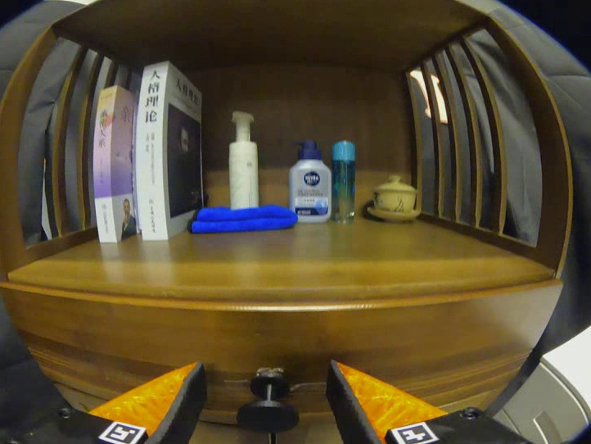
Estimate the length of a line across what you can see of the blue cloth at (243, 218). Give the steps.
Actual span ≈ 13.2 cm
Endpoints: (192, 221), (296, 216)
Apparent span = √((296 − 192)² + (221 − 216)²) = 104 px
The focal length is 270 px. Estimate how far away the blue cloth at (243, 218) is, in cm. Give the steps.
Depth = focal length × actual span / apparent span = 270 × 13.2 / 104 = 34.3 cm
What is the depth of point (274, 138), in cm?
44.0
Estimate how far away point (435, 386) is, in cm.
16.1
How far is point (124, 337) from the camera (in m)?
0.158
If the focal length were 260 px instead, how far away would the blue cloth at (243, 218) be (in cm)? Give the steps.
Depth = focal length × actual span / apparent span = 260 × 13.2 / 104 = 33.0 cm
